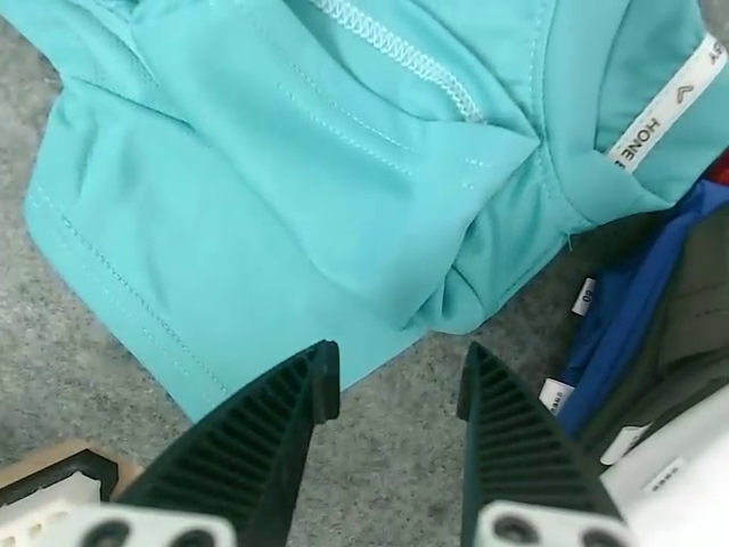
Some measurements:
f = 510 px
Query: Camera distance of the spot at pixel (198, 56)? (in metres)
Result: 0.148 metres.
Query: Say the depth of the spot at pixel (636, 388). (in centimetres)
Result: 15.9 centimetres.
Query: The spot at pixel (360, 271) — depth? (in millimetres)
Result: 167 millimetres.
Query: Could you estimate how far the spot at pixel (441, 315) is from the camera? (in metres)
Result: 0.174 metres.
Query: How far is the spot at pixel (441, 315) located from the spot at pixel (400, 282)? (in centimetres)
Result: 2.0 centimetres.
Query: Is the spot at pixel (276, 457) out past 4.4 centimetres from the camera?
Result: Yes.
